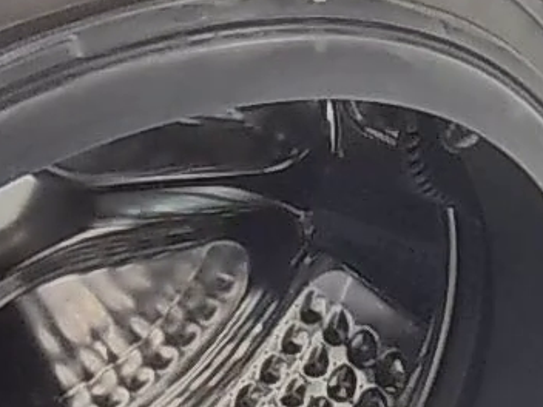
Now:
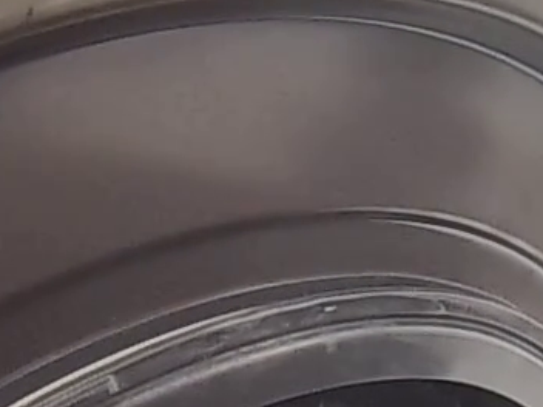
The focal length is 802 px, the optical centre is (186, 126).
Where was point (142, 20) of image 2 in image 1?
out of view
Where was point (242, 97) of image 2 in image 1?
out of view
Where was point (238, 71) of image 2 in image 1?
out of view
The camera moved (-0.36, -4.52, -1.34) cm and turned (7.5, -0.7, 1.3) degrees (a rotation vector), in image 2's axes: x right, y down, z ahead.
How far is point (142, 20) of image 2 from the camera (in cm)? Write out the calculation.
Same point in image 1: out of view, so can't triangulate
Estimated depth: about 14.1 cm
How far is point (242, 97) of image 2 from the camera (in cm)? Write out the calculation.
Same point in image 1: out of view, so can't triangulate
Estimated depth: about 15.9 cm
